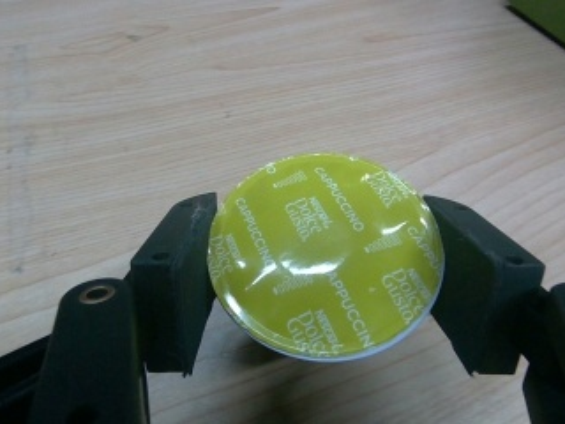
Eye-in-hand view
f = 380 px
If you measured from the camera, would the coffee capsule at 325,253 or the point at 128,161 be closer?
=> Closer: the coffee capsule at 325,253
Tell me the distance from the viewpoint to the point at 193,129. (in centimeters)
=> It's roughly 18.0 cm from the lens.
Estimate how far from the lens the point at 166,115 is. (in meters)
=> It's about 0.186 m away.
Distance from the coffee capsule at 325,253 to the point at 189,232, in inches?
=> Roughly 1.1 in in a straight line.
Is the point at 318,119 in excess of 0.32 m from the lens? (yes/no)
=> No
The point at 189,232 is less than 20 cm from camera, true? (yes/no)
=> Yes
